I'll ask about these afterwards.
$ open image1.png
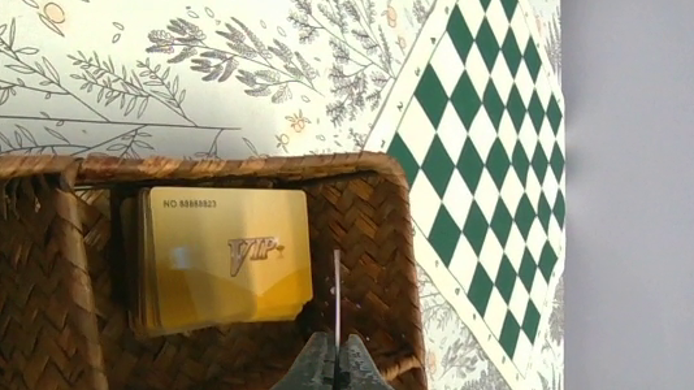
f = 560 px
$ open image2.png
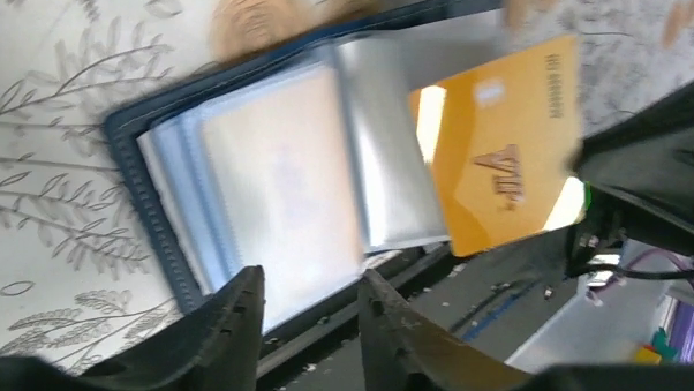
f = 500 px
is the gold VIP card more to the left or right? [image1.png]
left
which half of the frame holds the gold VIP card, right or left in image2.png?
right
